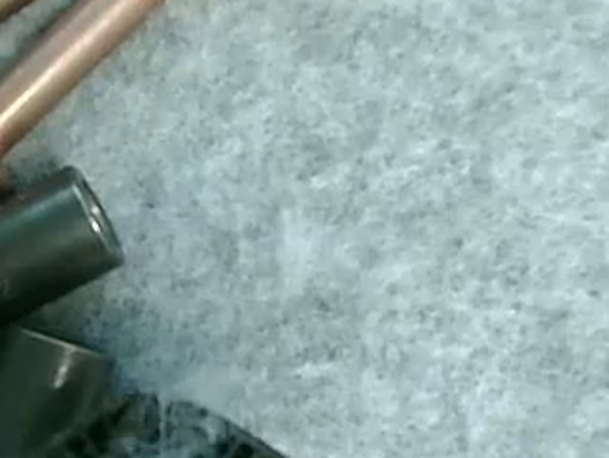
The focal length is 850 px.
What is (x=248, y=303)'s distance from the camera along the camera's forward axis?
13.9 centimetres

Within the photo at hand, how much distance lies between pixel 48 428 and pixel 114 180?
1.68 inches

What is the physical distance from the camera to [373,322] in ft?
0.456

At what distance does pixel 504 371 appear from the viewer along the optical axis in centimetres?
13.8

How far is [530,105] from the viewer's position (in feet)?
0.476

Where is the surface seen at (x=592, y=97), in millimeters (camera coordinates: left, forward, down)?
(-47, 145, -21)

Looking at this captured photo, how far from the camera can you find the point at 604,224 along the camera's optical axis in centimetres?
14.2

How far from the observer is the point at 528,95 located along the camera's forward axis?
0.477 feet

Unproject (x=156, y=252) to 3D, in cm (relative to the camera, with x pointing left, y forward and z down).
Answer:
(2.5, 14.0, 0.4)

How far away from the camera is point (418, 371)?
0.138 m

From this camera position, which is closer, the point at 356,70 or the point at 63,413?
the point at 63,413

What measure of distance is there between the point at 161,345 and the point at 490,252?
0.182 feet

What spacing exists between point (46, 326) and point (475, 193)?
0.074 metres

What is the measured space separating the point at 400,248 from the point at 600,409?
0.039 meters

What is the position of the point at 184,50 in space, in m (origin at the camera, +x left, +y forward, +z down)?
(0.021, 0.146, -0.031)

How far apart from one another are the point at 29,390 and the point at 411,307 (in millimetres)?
61

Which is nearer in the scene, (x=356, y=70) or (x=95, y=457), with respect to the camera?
(x=95, y=457)

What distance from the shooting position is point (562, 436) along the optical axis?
136 mm

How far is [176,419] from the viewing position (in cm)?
11.0
